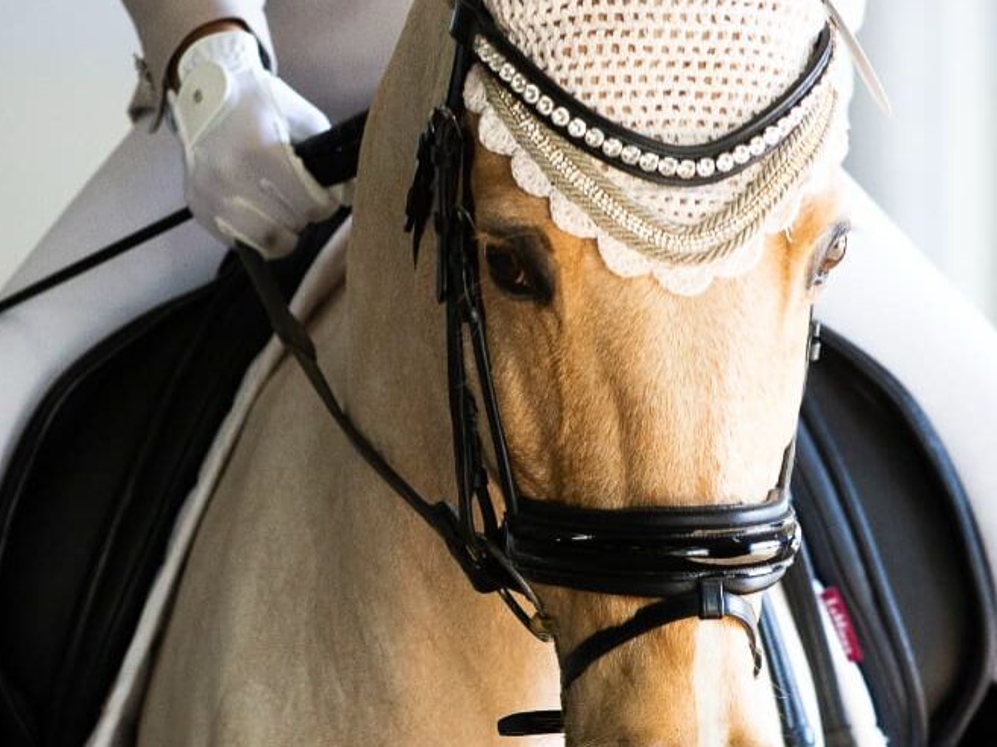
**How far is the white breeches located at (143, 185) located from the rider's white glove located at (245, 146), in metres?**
0.36

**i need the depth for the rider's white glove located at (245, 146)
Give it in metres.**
1.56

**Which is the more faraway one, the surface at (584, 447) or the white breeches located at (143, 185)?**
white breeches located at (143, 185)

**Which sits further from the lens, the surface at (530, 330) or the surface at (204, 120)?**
surface at (204, 120)

